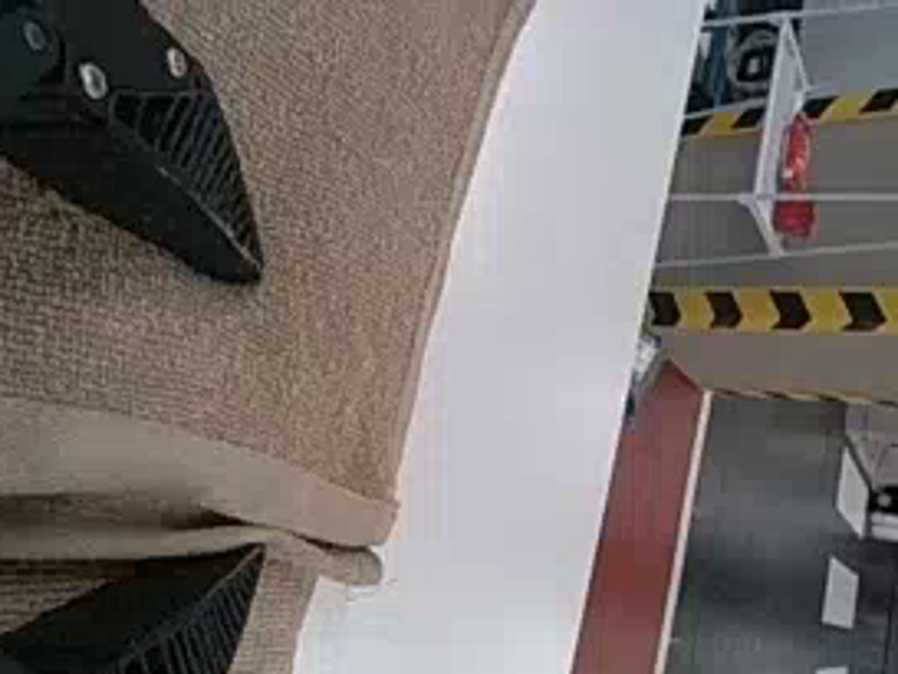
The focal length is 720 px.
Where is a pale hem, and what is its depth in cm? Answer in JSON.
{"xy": [133, 452], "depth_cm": 15.1}
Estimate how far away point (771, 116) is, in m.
1.827
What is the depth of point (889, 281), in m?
1.861
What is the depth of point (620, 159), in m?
0.375
